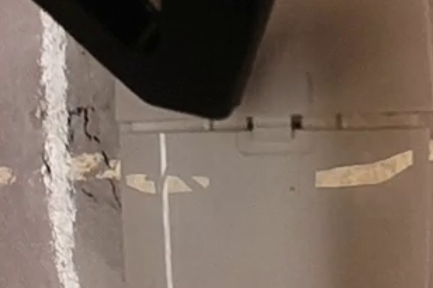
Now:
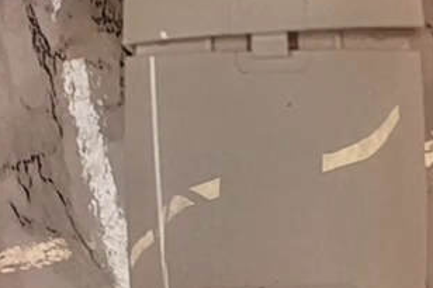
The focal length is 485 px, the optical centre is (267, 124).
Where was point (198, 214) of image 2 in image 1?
moved
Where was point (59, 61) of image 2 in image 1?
hidden
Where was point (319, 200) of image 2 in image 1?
moved
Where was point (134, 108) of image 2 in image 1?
moved
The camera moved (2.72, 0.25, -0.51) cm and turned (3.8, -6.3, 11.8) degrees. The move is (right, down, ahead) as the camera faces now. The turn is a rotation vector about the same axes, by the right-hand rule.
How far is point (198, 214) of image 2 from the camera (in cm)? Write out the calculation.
Same point in image 1: it moved, so can't triangulate
Estimated depth ≈ 8.2 cm
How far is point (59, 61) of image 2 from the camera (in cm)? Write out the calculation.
Same point in image 1: hidden, so can't triangulate
Estimated depth ≈ 10.6 cm
